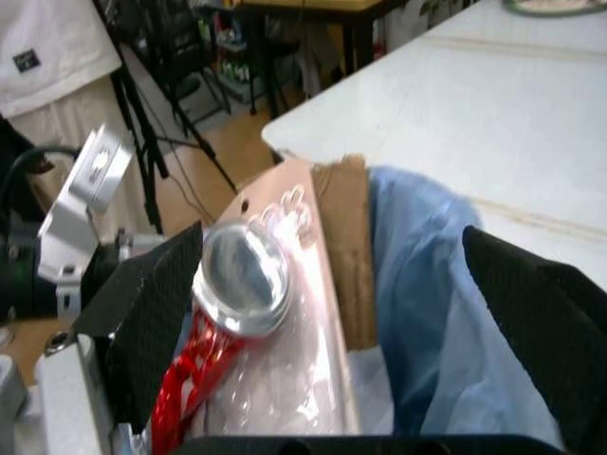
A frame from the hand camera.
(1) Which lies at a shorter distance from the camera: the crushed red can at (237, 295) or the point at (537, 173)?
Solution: the crushed red can at (237, 295)
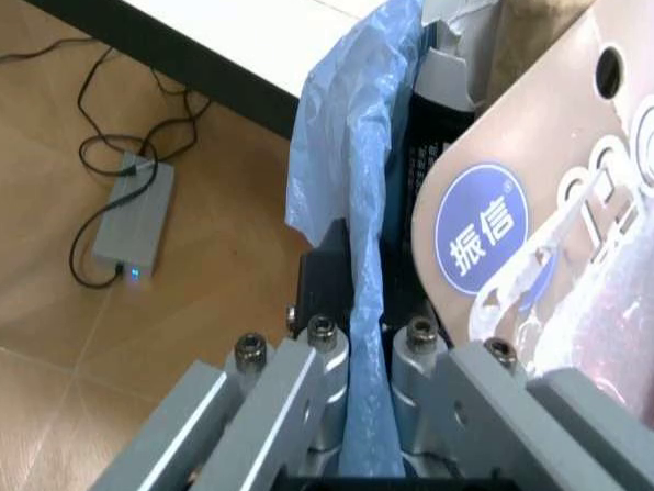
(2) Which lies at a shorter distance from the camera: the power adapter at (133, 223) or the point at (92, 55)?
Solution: the power adapter at (133, 223)
